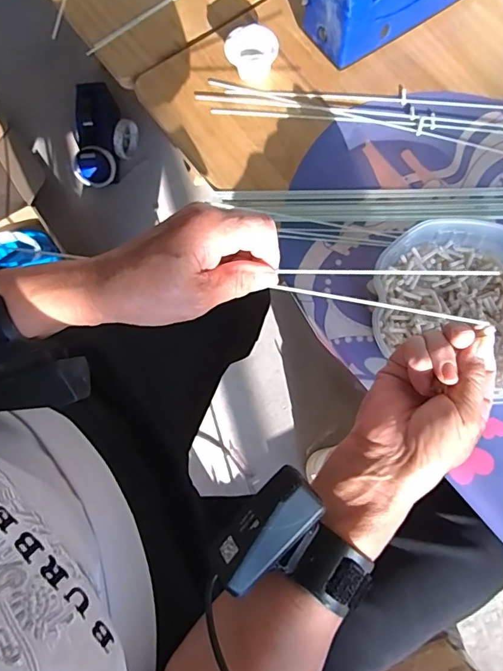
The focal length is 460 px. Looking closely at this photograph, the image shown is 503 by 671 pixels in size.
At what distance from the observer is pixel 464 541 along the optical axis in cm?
38.6

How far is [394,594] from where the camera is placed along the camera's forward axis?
368 millimetres

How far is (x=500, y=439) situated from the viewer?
38.5 cm

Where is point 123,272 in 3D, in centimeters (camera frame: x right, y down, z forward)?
(-7.1, -3.6, 26.3)

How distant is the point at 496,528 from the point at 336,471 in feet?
0.609

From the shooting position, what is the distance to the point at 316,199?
0.446m

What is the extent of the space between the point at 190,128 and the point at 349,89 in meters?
0.174

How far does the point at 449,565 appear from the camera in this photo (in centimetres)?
37.7

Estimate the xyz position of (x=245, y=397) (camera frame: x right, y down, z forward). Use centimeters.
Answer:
(-0.9, 12.0, 92.1)

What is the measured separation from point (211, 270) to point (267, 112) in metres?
0.278

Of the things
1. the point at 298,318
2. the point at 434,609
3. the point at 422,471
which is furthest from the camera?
the point at 298,318

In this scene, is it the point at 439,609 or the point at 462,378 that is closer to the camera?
the point at 462,378

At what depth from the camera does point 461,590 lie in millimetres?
372

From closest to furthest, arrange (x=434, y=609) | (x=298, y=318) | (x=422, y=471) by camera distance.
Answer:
(x=422, y=471), (x=434, y=609), (x=298, y=318)

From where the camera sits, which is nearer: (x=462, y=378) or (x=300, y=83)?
(x=462, y=378)

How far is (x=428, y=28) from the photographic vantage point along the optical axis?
48.5 centimetres

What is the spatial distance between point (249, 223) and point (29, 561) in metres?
0.202

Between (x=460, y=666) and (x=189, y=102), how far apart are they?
863 millimetres

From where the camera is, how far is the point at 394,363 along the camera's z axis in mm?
314

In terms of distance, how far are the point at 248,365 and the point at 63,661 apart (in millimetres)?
750

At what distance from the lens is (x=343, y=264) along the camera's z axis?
1.414 ft

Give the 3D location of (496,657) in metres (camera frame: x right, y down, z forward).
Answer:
(0.422, 0.549, 0.785)

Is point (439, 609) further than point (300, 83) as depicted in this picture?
No
